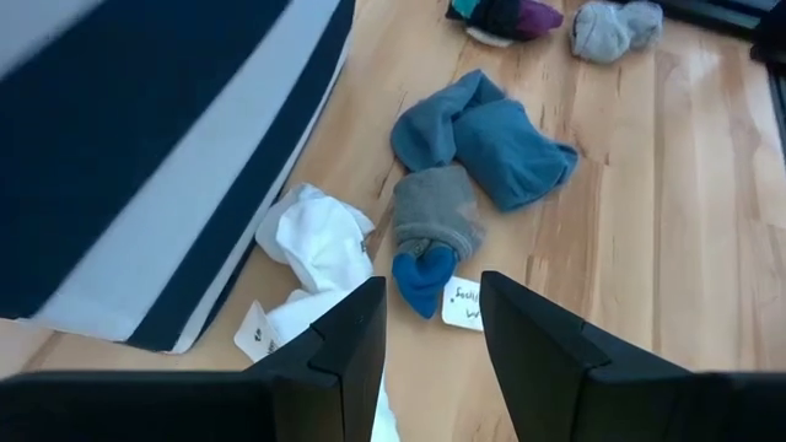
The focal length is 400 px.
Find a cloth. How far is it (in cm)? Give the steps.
Pixel: (468, 124)
Edge pixels: (423, 101), (537, 198)
Size in pixels = sqrt((537 - 423)^2 + (198 - 101)^2) = 150 px
True size ≈ 13.6 cm
Distance from the camera = focal length * true size / size in pixels = 400 * 13.6 / 150 = 36.3 cm
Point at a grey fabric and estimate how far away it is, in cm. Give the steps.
Pixel: (435, 216)
Edge pixels: (394, 213), (477, 213)
Size in pixels = 477 - 394 = 83 px
True size ≈ 6.6 cm
Distance from the camera = focal length * true size / size in pixels = 400 * 6.6 / 83 = 31.8 cm
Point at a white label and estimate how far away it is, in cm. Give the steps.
Pixel: (462, 289)
Edge pixels: (462, 279), (462, 327)
Size in pixels = 327 - 279 = 48 px
True size ≈ 3.8 cm
Distance from the camera = focal length * true size / size in pixels = 400 * 3.8 / 48 = 31.7 cm
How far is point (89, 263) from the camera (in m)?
0.14
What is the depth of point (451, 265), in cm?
29.5
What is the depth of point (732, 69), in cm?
51.2
